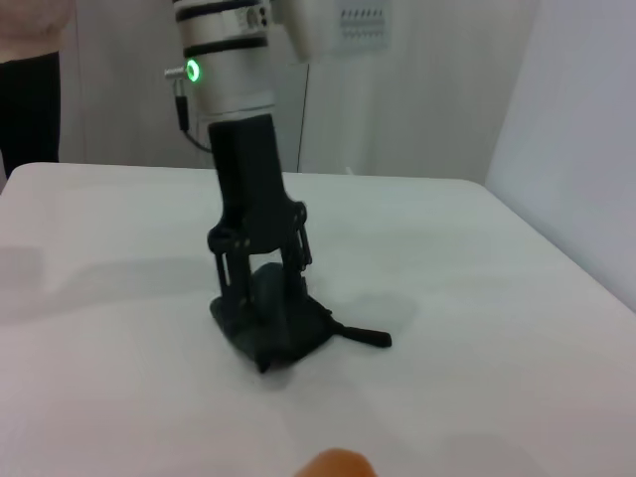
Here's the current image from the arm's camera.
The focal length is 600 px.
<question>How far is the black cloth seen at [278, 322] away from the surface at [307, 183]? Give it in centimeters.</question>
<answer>33.7 cm.</answer>
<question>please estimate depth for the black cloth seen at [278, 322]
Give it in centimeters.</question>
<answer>44.3 cm.</answer>
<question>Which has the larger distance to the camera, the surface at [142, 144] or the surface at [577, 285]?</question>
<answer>The surface at [142, 144].</answer>
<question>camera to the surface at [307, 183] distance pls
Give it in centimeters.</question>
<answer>75.2 cm.</answer>
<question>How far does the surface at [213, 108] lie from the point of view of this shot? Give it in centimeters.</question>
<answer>37.1 cm.</answer>
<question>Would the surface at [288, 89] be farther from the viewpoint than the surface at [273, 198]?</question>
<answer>Yes.</answer>
